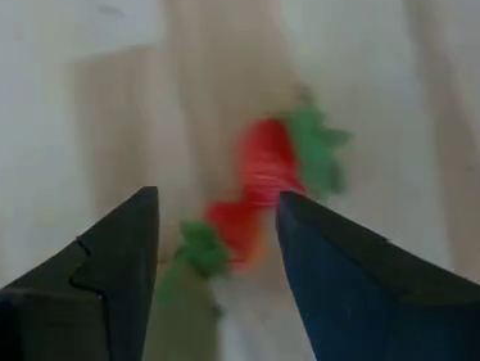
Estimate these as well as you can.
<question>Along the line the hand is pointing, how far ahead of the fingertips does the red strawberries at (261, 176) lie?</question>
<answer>3.5 centimeters</answer>
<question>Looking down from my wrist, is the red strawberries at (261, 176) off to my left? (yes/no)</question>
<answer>no</answer>
